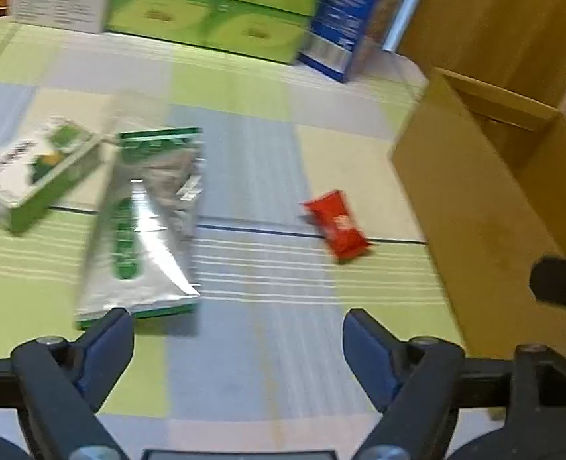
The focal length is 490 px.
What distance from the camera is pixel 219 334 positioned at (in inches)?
13.58

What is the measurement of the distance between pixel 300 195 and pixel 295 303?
0.13m

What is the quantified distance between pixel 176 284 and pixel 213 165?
17.8 centimetres

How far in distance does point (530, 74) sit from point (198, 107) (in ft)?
2.59

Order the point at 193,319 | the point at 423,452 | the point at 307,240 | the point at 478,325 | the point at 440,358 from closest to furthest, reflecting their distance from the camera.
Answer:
the point at 423,452, the point at 440,358, the point at 193,319, the point at 478,325, the point at 307,240

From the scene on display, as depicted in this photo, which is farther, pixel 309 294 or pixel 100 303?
pixel 309 294

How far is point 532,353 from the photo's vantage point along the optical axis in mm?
91

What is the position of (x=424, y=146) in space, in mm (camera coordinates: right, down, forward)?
(151, -87, 508)

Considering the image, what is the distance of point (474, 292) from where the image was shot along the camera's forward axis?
1.339ft

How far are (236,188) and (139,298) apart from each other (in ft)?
0.57

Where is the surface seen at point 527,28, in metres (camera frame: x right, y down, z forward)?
(0.502, -0.395, 0.857)

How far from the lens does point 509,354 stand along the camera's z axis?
35.4cm

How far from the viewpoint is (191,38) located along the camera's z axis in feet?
2.01

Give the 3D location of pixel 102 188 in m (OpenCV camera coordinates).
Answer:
(-0.153, -0.034, 0.402)

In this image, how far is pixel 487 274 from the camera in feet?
1.29

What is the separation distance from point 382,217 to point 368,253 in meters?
0.06

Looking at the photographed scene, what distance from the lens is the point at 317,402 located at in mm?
331

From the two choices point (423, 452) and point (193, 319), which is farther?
point (193, 319)

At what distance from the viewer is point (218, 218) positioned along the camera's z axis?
425 millimetres

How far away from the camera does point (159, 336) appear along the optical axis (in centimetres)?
32.8

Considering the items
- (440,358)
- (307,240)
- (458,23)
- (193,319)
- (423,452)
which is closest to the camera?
(423,452)

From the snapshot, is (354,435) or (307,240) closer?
(354,435)

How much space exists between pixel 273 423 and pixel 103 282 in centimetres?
14.8
